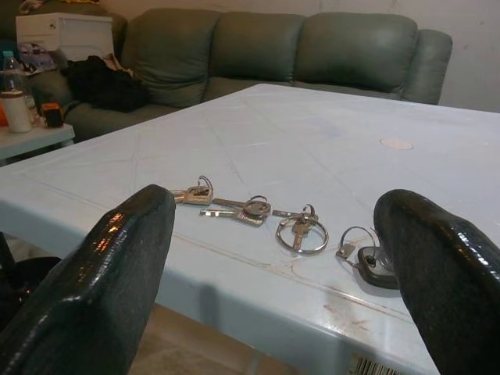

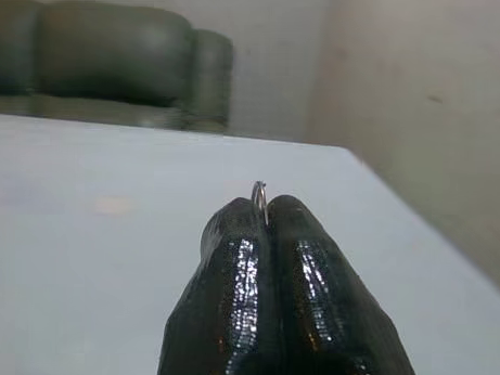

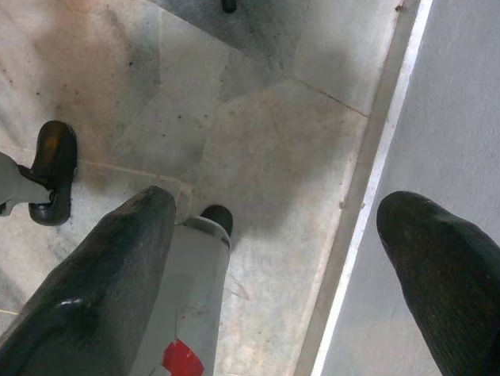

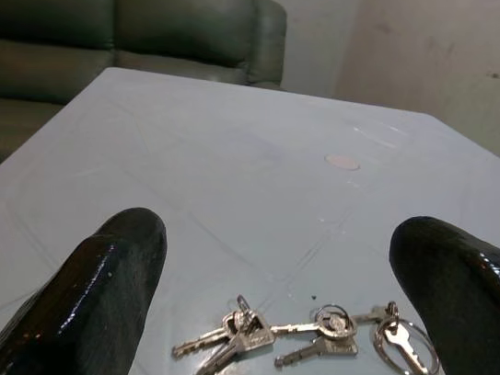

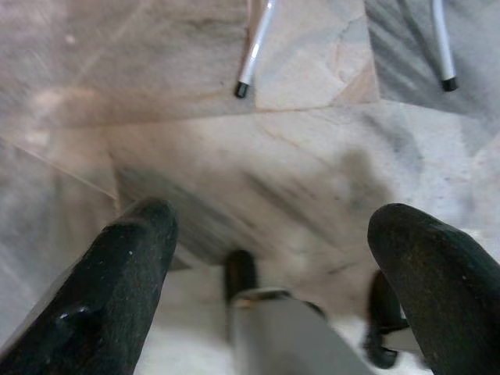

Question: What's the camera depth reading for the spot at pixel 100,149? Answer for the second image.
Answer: About 789 millimeters from the camera.

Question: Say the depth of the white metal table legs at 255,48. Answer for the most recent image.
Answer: Its depth is about 644 millimeters.

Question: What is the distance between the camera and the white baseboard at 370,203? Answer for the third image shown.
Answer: The white baseboard at 370,203 sits about 546 millimeters away.

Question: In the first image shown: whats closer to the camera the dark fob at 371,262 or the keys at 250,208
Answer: The nearer one is the dark fob.

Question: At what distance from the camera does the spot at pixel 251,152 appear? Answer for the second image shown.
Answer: Maybe 835 millimeters.

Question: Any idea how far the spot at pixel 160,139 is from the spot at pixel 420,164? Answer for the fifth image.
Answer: Close to 580 millimeters.

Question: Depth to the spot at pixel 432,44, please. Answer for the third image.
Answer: About 490 millimeters.

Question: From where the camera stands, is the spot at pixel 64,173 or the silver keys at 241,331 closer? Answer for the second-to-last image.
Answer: Going with the silver keys at 241,331.

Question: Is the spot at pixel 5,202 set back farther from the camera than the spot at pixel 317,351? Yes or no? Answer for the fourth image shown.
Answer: yes

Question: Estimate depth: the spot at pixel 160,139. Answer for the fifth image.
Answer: Depth: 663 millimeters.

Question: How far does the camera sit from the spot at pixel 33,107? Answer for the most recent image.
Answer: About 651 millimeters.

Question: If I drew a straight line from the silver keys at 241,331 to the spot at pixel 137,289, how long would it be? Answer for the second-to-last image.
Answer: Straight line: 153 millimeters.

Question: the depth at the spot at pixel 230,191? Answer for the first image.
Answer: That's 317 millimeters.

